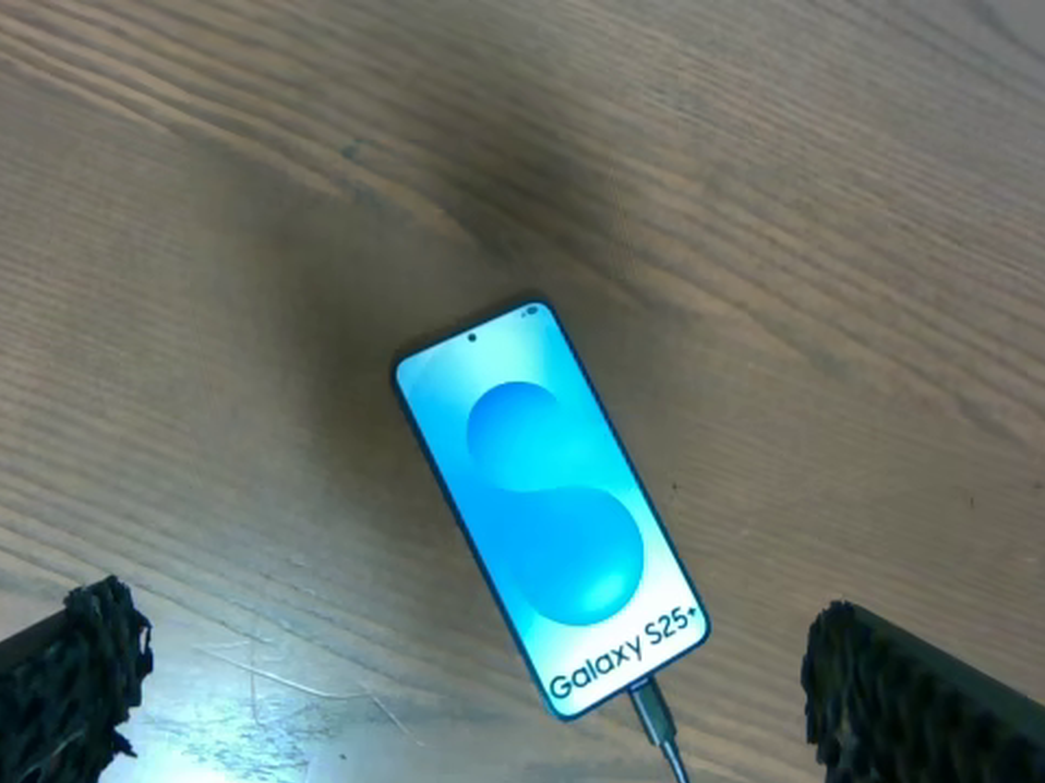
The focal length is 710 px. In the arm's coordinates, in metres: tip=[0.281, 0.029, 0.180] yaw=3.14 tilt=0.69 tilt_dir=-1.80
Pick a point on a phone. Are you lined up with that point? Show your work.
Phone: pixel (596, 598)
Where the gripper would land if it went straight down: (384, 581)
Gap right in the picture ≈ 0.083 m
Gap up in the picture ≈ -0.006 m
Picture right, in the arm's axes = (cos(yaw), sin(yaw)) = (cos(3.14), sin(3.14)) = (-1.000, 0.002)
Picture up, in the arm's axes = (-sin(yaw), cos(yaw)) = (-0.002, -1.000)
Move = gap right * picture right + gap up * picture up = 0.083 * (-1.000, 0.002) + (-0.006) * (-0.002, -1.000) = (-0.083, 0.006) m
New position = tip + move = (0.281, 0.029) + (-0.083, 0.006) = (0.198, 0.035) m
Distance to move = sqrt((-0.083)^2 + 0.006^2) = 0.083 m
Lined up (within 0.02 m)? 0.083 >= 0.02, so no
